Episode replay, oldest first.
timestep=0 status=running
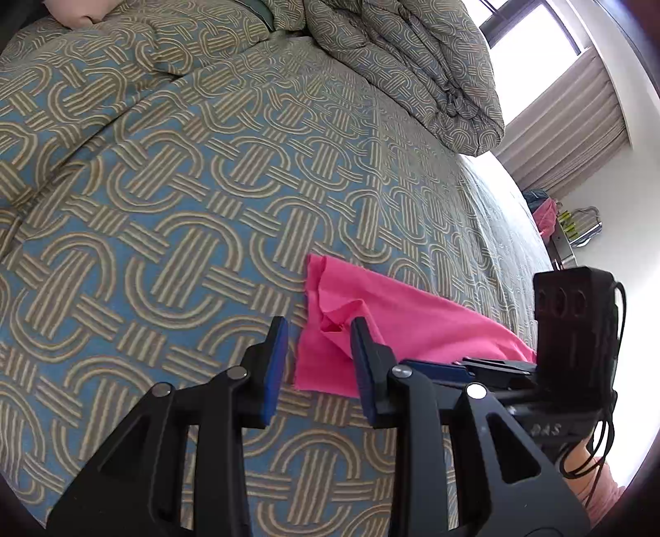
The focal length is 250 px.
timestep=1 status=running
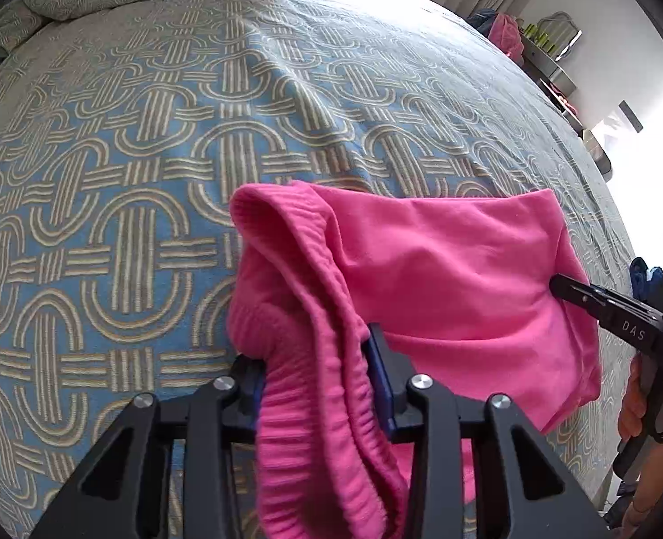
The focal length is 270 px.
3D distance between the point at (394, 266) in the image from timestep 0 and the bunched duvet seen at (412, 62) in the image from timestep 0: 23 inches
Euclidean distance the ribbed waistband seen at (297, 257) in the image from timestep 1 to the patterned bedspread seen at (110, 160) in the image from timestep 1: 6 inches
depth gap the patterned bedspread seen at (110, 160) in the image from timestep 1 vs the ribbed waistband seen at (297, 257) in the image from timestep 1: 1 inch
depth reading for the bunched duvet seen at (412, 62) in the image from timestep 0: 18 inches
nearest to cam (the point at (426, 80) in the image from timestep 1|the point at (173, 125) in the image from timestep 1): The point at (173, 125) in the image from timestep 1
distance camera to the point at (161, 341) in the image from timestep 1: 4 inches
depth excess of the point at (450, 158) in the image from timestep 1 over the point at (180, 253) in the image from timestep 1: 4 inches
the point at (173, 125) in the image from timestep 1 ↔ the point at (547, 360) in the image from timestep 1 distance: 13 inches
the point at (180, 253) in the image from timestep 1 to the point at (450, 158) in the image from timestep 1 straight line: 9 inches
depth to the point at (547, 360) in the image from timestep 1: 6 inches
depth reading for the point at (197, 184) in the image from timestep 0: 7 inches
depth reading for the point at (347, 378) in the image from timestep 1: 3 inches
